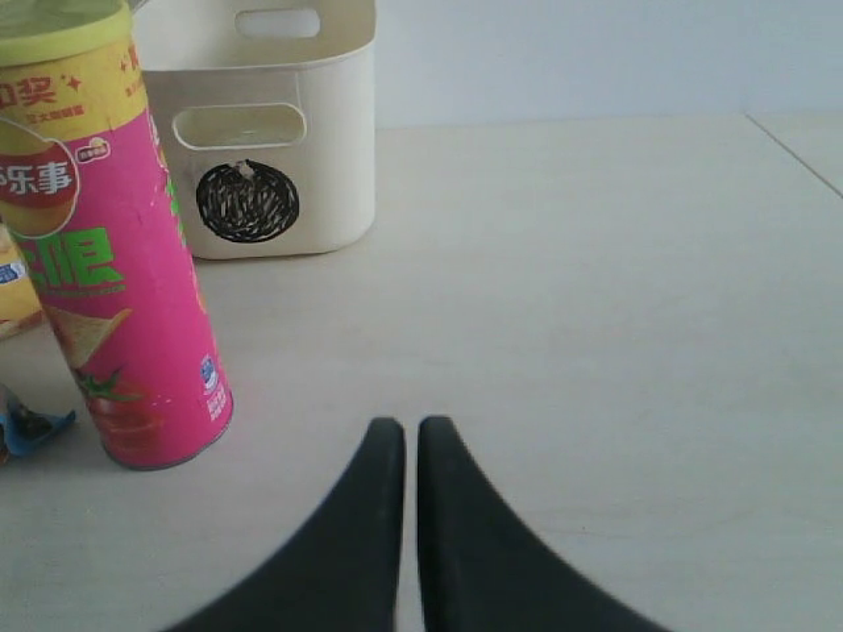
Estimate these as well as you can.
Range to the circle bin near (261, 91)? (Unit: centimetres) 38.4 centimetres
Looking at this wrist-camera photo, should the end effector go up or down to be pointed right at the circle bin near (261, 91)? up
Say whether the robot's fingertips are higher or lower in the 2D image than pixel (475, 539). higher
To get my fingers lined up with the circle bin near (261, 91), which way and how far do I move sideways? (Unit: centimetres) left 8.9 centimetres
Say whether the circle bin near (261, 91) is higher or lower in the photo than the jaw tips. higher
